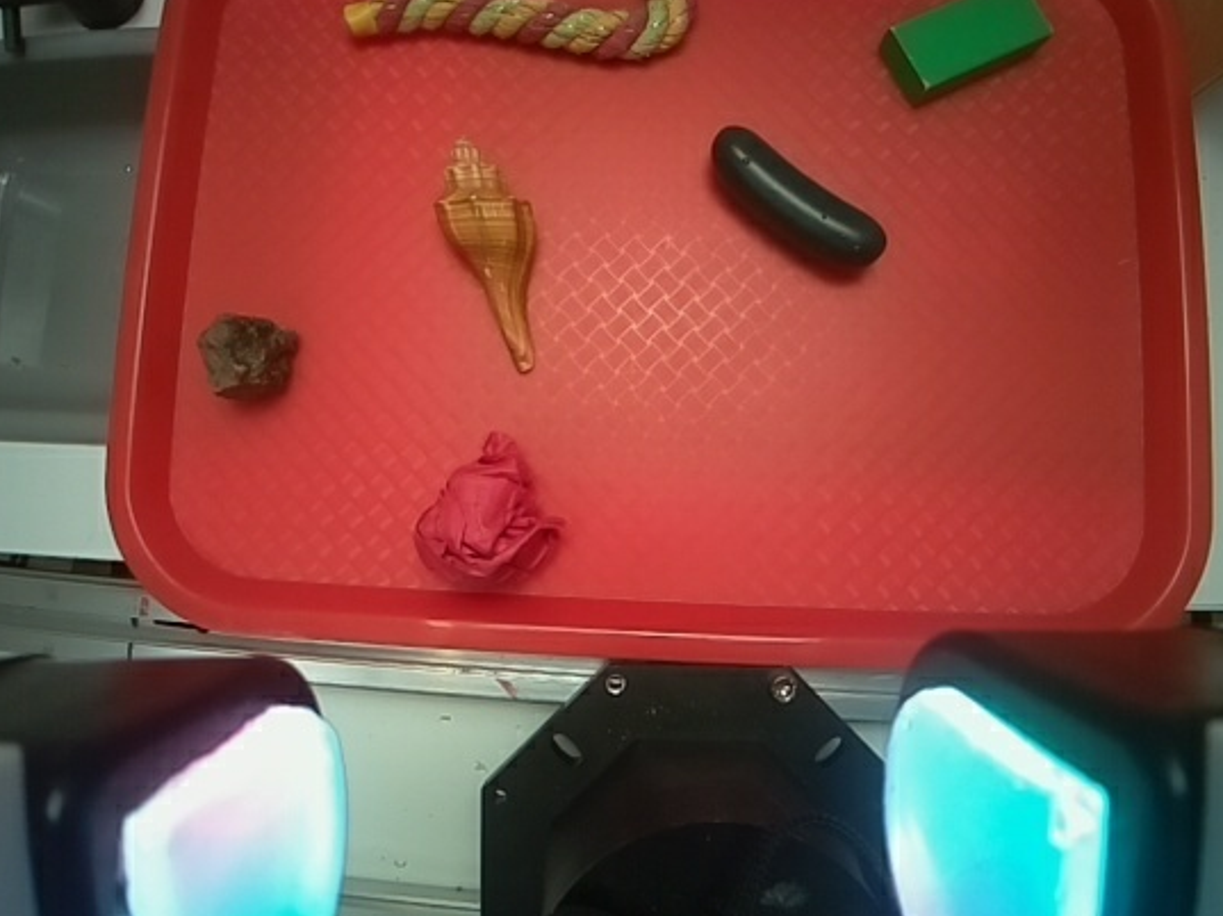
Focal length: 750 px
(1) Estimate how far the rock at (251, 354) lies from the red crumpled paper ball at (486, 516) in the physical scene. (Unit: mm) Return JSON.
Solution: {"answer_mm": 109}
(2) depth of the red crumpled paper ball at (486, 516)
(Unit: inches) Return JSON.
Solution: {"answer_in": 9.8}
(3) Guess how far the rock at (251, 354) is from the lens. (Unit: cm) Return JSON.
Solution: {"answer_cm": 27.2}
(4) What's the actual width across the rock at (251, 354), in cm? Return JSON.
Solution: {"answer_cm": 3.5}
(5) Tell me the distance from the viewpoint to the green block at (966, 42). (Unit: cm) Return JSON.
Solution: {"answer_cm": 28.9}
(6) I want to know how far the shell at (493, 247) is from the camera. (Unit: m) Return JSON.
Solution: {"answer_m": 0.276}
